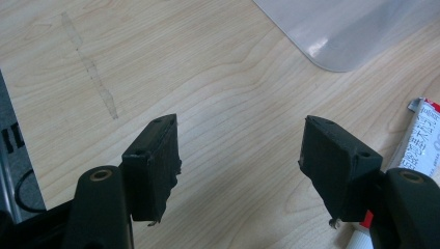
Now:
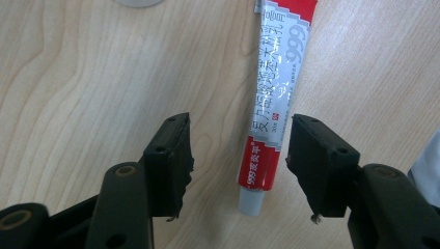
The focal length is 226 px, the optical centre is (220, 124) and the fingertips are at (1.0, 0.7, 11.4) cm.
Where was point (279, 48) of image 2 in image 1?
[430, 136]
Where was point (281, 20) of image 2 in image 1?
[436, 119]
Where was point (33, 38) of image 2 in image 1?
[240, 54]
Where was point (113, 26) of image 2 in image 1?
[298, 70]
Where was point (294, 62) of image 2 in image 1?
[438, 152]
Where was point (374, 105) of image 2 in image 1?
out of view
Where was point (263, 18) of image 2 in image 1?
[420, 111]
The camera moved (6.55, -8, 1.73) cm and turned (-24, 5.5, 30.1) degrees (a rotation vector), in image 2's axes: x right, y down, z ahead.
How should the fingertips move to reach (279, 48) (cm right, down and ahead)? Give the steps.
Match in image 1: (430, 136)
Lens distortion: small
With the camera's turn undone = (430, 136) rotated by (24, -5.5, -30.1) degrees = (376, -71)
Parallax in y = -71 - 48 = -119 px
Pixels from centre = -71 - 124 = -195 px
Depth = (focal length * move down - pixels from centre * move ahead) / parallax = (226 * (-8) - (-195) * 1.73) / (-119) = (-1808 - (-337.35)) / (-119) = -1470.65 / (-119) = 12.4 cm
Right of the camera = (x - centre x) * depth / focal length = (279 - 220) * 12.4 / 226 = 3.2 cm
Down from the camera = (y - centre y) * depth / focal length = (48 - 124) * 12.4 / 226 = -4.2 cm
Offset = (right, down, depth) - fingertips = (3.2, -4.2, 12.4) - (1.0, 0.7, 11.4) = (2.2, -4.9, 1.0) cm
Between the fingers? no
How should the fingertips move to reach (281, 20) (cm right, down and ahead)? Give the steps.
Match in image 1: (436, 119)
Lens distortion: small
With the camera's turn undone = (436, 119) rotated by (24, -5.5, -30.1) degrees = (378, -96)
Parallax in y = -96 - 20 = -116 px
Pixels from centre = -96 - 124 = -220 px
Depth = (focal length * move down - pixels from centre * move ahead) / parallax = (226 * (-8) - (-220) * 1.73) / (-116) = (-1808 - (-380.6)) / (-116) = -1427.4 / (-116) = 12.3 cm
Right of the camera = (x - centre x) * depth / focal length = (281 - 220) * 12.3 / 226 = 3.3 cm
Down from the camera = (y - centre y) * depth / focal length = (20 - 124) * 12.3 / 226 = -5.7 cm
Offset = (right, down, depth) - fingertips = (3.3, -5.7, 12.3) - (1.0, 0.7, 11.4) = (2.3, -6.4, 0.9) cm
Between the fingers? no
